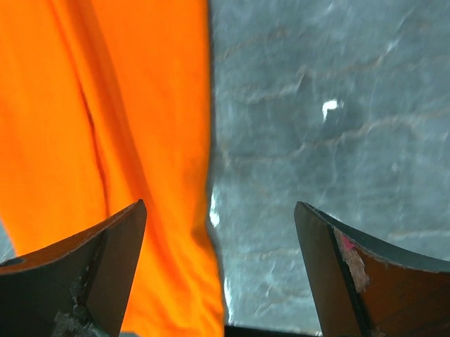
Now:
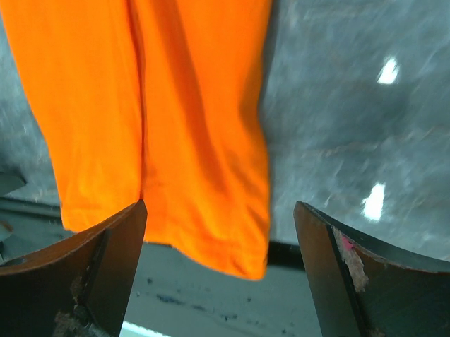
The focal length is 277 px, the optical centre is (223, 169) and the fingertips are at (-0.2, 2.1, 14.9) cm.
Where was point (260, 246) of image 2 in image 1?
[217, 334]
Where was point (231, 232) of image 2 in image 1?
[191, 322]
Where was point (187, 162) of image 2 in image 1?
[150, 267]
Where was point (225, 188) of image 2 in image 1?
[183, 287]
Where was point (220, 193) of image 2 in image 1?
[180, 291]
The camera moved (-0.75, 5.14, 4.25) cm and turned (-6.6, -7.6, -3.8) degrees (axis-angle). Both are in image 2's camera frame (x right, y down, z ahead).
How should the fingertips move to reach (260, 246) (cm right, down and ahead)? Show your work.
Same point in image 1: (217, 334)
Lens distortion: small
Without the rotation = (217, 334) rotated by (6.6, 7.6, 3.8) degrees = (244, 294)
Parallax in y = 294 − 246 = 48 px
Pixels from centre = 294 − 169 = 125 px
Depth = (focal length × move down − pixels from centre × move ahead) / parallax = (277 × 5.14 − 125 × 4.25) / 48 = (1423.78 − 531.25) / 48 = 892.53 / 48 = 18.6 cm
Right of the camera = (x − centre x) × depth / focal length = (260 − 223) × 18.6 / 277 = 2.5 cm
Down from the camera = (y − centre y) × depth / focal length = (246 − 169) × 18.6 / 277 = 5.2 cm
From the fingertips = (right, down, depth) − fingertips = (2.5, 5.2, 18.6) − (-0.2, 2.1, 14.9) = (2.7, 3.1, 3.7) cm
Between the fingers? no
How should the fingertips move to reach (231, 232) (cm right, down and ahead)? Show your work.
Same point in image 1: (191, 322)
Lens distortion: small
Without the rotation = (191, 322) rotated by (6.6, 7.6, 3.8) degrees = (220, 281)
Parallax in y = 281 − 232 = 49 px
Pixels from centre = 281 − 169 = 112 px
Depth = (focal length × move down − pixels from centre × move ahead) / parallax = (277 × 5.14 − 112 × 4.25) / 49 = (1423.78 − 476) / 49 = 947.78 / 49 = 19.3 cm
Right of the camera = (x − centre x) × depth / focal length = (231 − 223) × 19.3 / 277 = 0.6 cm
Down from the camera = (y − centre y) × depth / focal length = (232 − 169) × 19.3 / 277 = 4.4 cm
From the fingertips = (right, down, depth) − fingertips = (0.6, 4.4, 19.3) − (-0.2, 2.1, 14.9) = (0.8, 2.3, 4.4) cm
Between the fingers? no
